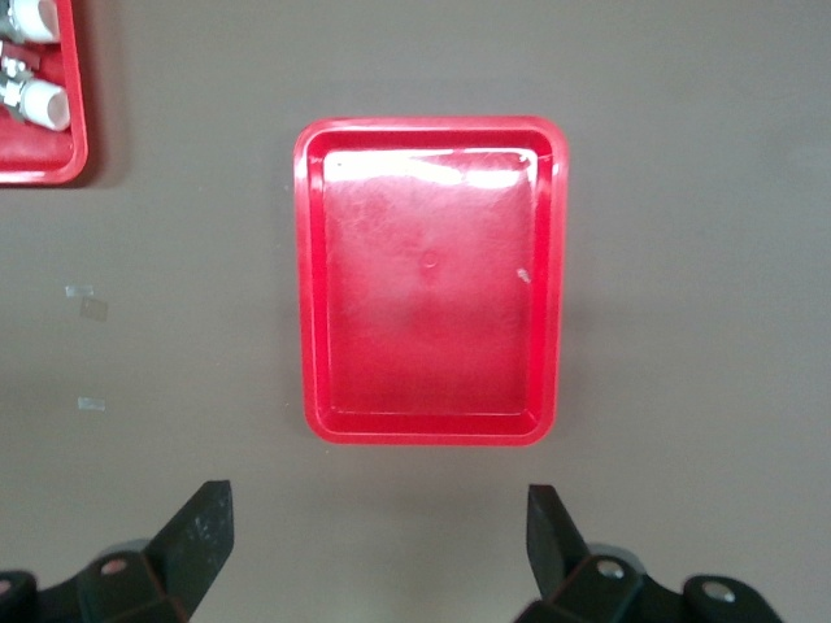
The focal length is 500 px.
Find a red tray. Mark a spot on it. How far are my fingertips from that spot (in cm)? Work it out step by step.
Where the fingertips would meet: at (385, 496), depth ≈ 16.4 cm
Red tray: at (308, 297), depth ≈ 51.3 cm
Ahead = object depth - fingertip depth = 51.3 - 16.4 = 34.9 cm
Right of the fingertips ≈ -10.2 cm
Down from the fingertips ≈ -7.6 cm
Distance = √(ahead² + right² + down²) = √(34.9² + (-10.2)² + (-7.6)²) = 37.1 cm
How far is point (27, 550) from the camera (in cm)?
61.4
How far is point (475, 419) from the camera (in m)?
0.549
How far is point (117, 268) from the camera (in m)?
0.547
